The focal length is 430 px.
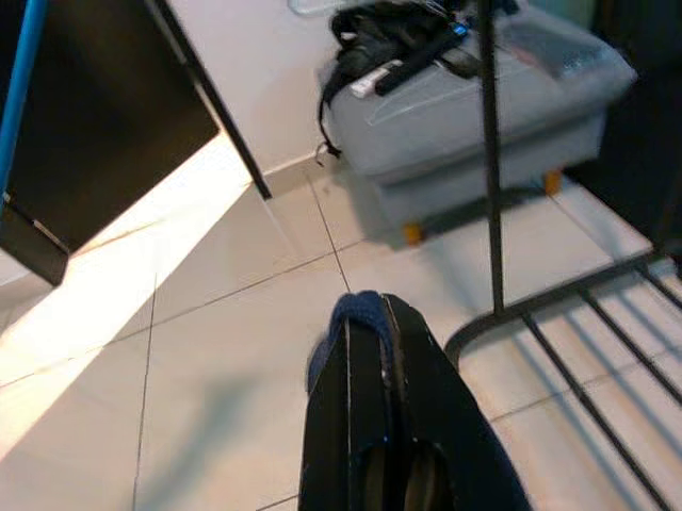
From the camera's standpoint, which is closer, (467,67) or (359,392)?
(359,392)

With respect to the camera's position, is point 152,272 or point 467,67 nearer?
point 467,67

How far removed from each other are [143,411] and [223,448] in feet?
0.74

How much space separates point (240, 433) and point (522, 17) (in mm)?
1026

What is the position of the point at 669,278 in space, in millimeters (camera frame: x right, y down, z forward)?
(580, 48, 759)

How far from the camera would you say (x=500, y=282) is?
2.310ft

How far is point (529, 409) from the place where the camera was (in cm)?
72.7

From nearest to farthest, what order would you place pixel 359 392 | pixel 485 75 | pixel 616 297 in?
pixel 359 392 → pixel 485 75 → pixel 616 297

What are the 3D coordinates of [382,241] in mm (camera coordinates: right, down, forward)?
(98, -26, 1083)

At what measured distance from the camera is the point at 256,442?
2.719 feet

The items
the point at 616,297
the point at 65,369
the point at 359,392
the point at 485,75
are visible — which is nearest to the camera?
the point at 359,392

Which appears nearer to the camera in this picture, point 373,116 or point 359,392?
point 359,392

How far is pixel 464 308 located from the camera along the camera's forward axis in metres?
0.89

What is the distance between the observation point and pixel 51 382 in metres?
1.05

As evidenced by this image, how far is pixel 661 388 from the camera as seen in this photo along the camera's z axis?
0.68 meters

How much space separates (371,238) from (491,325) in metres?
0.40

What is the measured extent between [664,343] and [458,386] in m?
0.83

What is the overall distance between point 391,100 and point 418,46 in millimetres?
141

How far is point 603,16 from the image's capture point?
830 mm

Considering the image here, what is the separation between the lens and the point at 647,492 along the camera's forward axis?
1.848ft

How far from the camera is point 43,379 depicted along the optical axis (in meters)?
1.06

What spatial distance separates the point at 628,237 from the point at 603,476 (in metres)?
0.47

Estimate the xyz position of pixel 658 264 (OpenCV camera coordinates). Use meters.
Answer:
(0.575, 0.024, 0.781)
